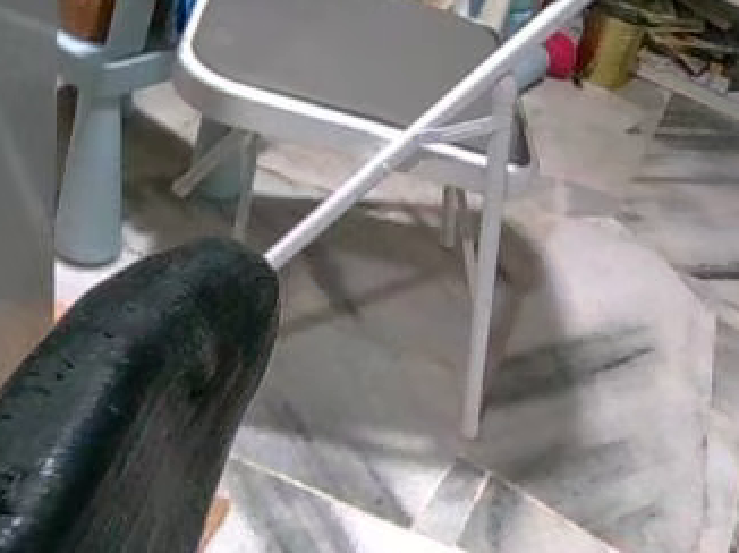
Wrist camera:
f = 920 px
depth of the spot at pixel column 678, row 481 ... 1188 millimeters
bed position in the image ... No bed in this image
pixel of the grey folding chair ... column 404, row 35
